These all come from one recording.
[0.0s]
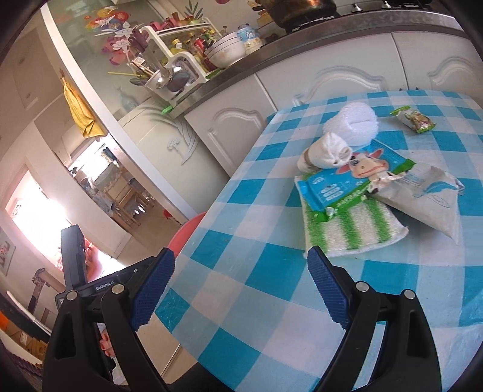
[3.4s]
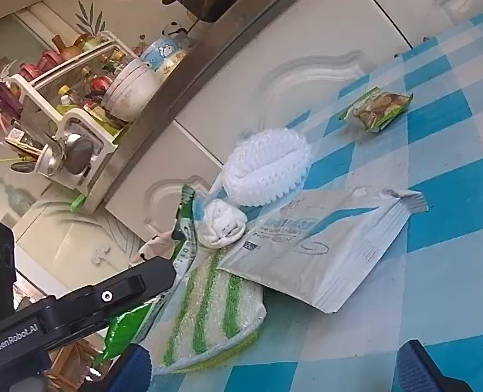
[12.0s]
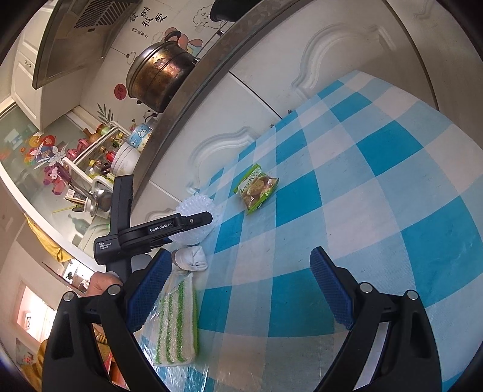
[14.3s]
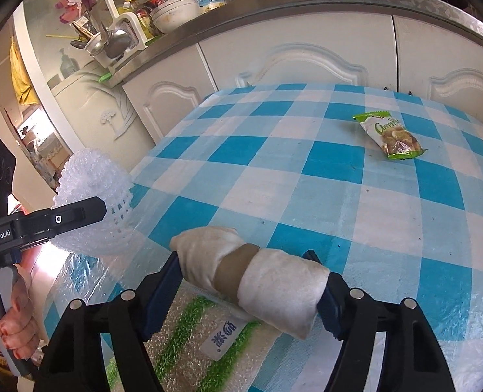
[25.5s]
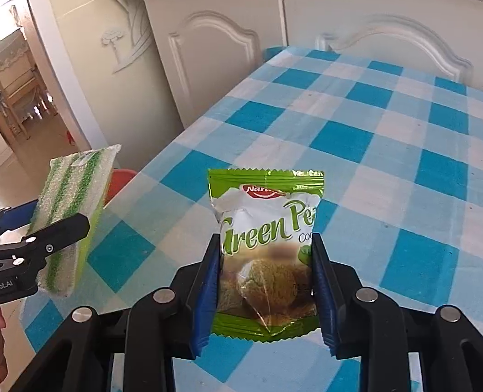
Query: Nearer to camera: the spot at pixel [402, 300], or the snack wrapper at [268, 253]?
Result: The snack wrapper at [268, 253].
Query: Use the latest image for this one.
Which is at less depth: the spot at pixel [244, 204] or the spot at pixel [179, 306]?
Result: The spot at pixel [179, 306].
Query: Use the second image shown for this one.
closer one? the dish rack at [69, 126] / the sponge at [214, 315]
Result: The sponge.
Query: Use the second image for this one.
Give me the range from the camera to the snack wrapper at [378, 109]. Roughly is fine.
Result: Approximately 11 in.
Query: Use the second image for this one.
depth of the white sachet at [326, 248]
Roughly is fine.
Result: Approximately 6 in.
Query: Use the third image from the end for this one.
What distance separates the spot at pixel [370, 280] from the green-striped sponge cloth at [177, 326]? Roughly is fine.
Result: Approximately 8 in.
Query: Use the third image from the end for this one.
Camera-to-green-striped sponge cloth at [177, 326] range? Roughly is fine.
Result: Approximately 7 in.
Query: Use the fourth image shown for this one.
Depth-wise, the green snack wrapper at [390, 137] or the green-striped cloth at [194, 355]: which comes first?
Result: The green-striped cloth.
